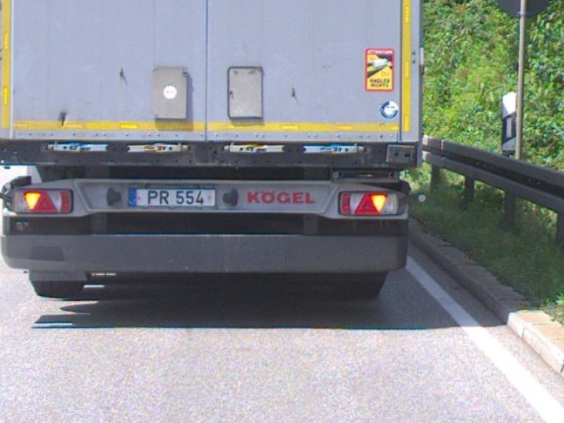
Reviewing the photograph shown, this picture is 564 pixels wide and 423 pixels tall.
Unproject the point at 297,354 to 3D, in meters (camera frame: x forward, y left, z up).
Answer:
(16.30, -0.08, -0.78)

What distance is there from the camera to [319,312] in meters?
19.2

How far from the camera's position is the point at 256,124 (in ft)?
57.2

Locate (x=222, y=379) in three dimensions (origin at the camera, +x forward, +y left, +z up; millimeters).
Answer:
(14876, 297, -826)

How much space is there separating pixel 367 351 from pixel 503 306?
2.84 meters

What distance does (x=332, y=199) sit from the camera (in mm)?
17621

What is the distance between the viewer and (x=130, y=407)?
13693mm

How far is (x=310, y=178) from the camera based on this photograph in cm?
2111

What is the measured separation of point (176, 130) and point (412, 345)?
1.87 metres

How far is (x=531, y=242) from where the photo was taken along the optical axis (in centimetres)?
2455

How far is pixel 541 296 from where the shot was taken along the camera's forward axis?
758 inches

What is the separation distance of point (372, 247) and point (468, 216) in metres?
11.6

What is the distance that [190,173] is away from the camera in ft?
68.2

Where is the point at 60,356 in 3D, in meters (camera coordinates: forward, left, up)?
(16.07, 1.19, -0.77)

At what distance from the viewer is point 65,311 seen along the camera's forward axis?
19.1 m
